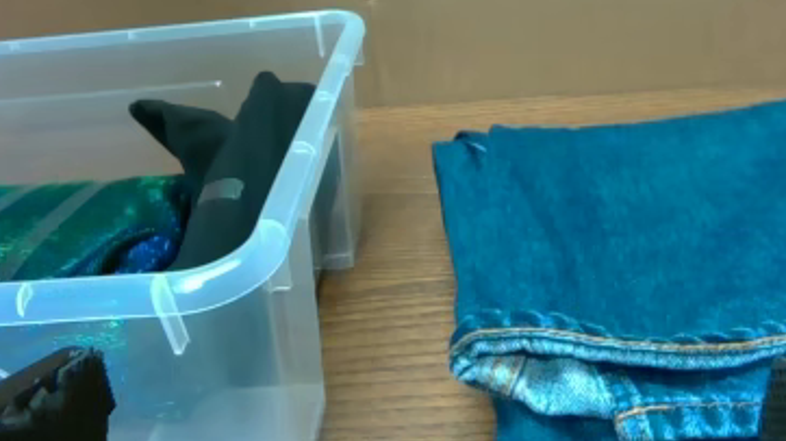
To sit at the horizontal centre of the frame, the denim at column 685, row 248 should move left.
Moving the dark cloth at column 231, row 153 over to the denim at column 685, row 248 requires a horizontal shift in the frame to the right.
In this shot, the vertical image direction of the dark cloth at column 231, row 153 with respect to the denim at column 685, row 248 is up.
